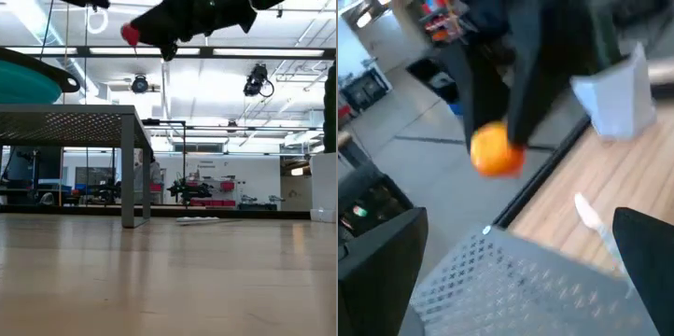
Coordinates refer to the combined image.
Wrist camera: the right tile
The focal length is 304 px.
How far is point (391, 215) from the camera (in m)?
2.40
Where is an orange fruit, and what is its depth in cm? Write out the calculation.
Position in the image: (495, 150)
Endpoints: (496, 121), (496, 177)
Size in pixels = 177 - 121 = 56 px
Physical size: about 3.2 cm
Distance from the camera = focal length * physical size / size in pixels = 304 * 3.2 / 56 = 17.4 cm
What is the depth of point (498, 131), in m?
0.17
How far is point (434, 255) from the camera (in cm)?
204.2
